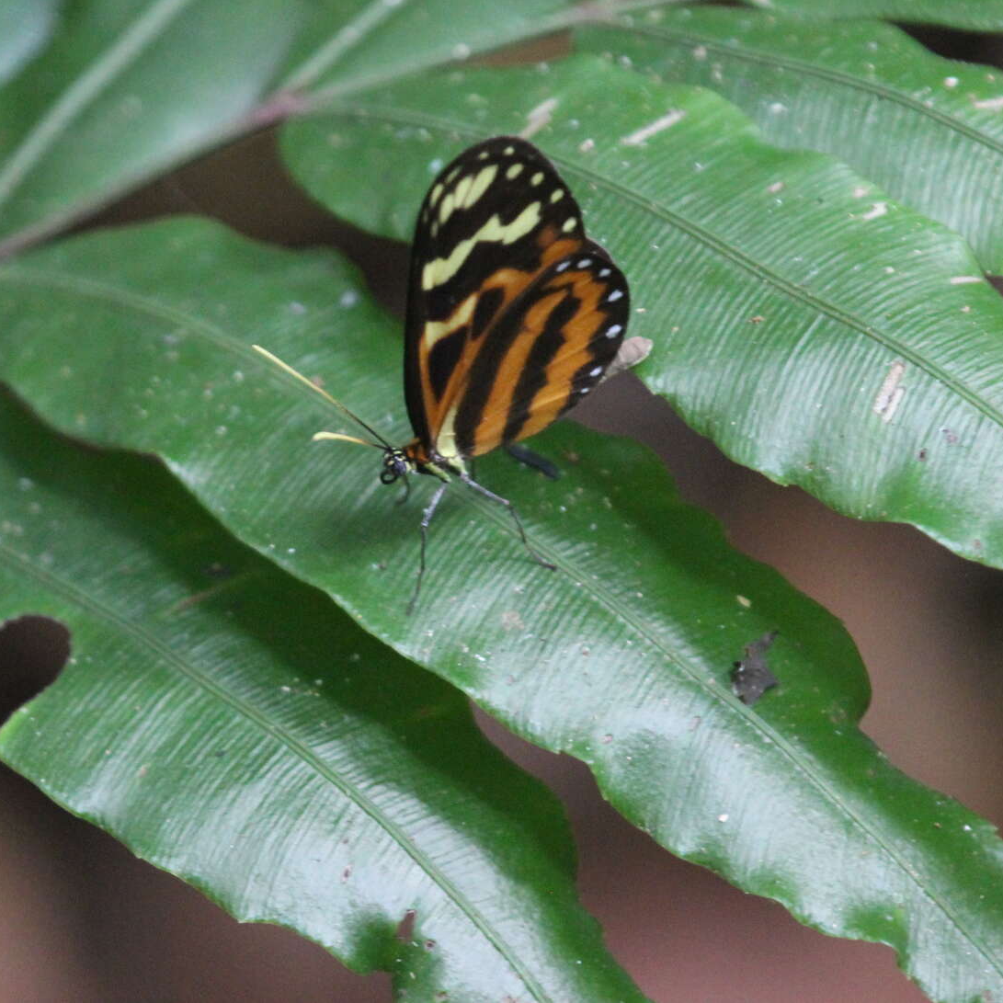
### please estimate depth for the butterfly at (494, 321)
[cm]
around 13.2 centimetres

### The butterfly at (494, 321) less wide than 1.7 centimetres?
nope

